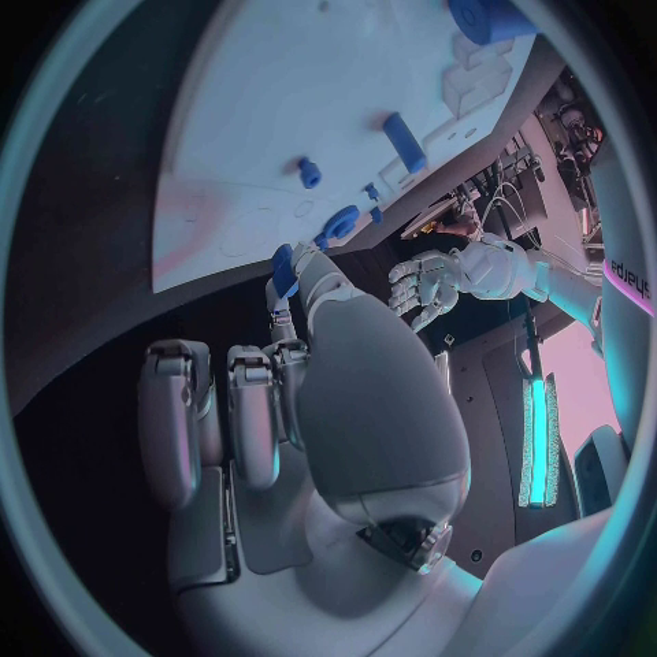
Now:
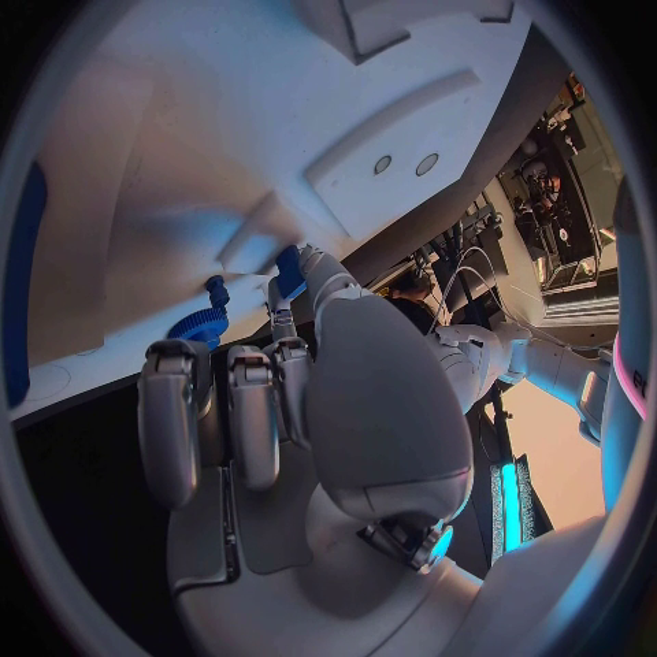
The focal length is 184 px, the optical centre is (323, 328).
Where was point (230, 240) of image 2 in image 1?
[382, 168]
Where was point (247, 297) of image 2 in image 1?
[363, 206]
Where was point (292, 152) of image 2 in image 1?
[417, 136]
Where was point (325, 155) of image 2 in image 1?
[426, 136]
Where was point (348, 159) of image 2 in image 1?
[436, 139]
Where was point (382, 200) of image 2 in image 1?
[443, 152]
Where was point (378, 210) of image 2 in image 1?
[441, 157]
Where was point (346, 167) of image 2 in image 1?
[434, 142]
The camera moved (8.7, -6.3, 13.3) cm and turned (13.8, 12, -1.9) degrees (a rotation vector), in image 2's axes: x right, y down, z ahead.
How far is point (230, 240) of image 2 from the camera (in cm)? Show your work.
Match in image 1: (382, 168)
Lens distortion: too large to triangulate
Estimated depth ≈ 9.5 cm
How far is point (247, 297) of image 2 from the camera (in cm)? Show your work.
Match in image 1: (363, 206)
Lens distortion: too large to triangulate
Estimated depth ≈ 18.1 cm
